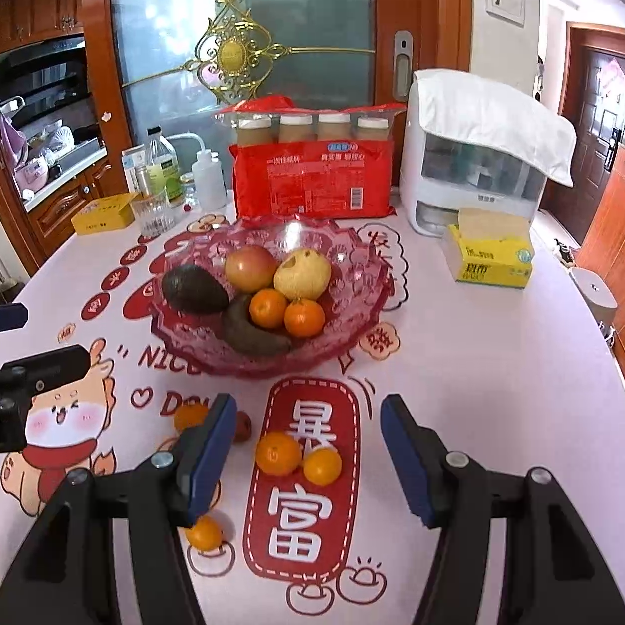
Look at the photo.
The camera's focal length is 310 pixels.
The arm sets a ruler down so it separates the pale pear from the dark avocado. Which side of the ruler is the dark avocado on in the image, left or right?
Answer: Left.
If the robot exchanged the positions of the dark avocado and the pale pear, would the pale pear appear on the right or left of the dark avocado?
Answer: Left.
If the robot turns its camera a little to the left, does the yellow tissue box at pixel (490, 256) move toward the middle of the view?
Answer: No.
